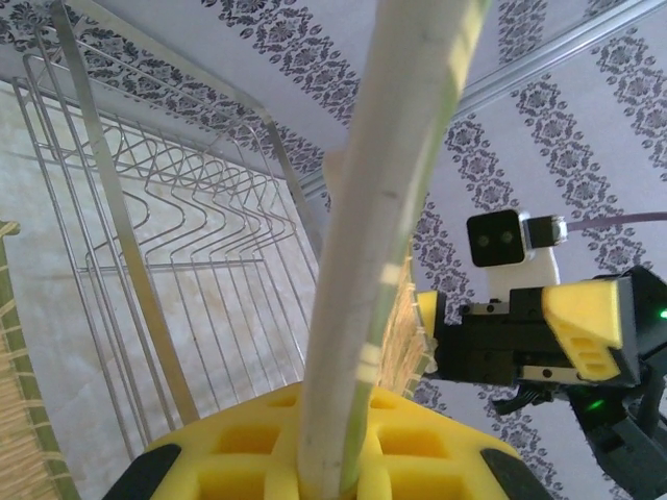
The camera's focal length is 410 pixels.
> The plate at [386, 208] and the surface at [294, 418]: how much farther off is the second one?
2.8 cm
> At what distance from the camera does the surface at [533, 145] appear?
70.9 cm
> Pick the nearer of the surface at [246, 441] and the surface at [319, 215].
the surface at [246, 441]
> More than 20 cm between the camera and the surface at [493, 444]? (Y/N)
N
